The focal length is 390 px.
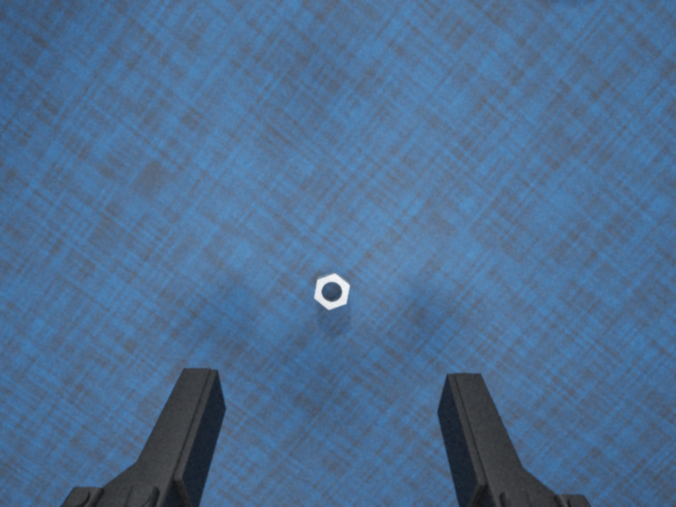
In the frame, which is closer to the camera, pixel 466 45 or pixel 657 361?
pixel 466 45

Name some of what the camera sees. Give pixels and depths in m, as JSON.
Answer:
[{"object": "nut", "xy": [334, 300], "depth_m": 0.199}]

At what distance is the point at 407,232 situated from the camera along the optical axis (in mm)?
201

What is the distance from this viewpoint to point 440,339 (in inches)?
8.21

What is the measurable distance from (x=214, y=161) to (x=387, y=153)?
8.6cm

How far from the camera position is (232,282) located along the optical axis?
0.203 m

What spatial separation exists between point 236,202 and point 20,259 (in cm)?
11.5

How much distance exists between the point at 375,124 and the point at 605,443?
0.215m

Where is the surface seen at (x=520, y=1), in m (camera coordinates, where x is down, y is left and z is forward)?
(-0.120, -0.087, 0.186)

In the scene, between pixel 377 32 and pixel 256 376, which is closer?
pixel 377 32

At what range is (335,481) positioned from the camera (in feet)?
0.719

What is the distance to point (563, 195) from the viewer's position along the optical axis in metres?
0.199

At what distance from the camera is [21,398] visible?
0.693ft

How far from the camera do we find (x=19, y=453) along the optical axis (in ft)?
0.707

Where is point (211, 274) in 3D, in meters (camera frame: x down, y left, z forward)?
(0.011, 0.065, 0.203)

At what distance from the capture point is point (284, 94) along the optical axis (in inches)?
7.52

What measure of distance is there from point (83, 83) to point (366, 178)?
0.145 m
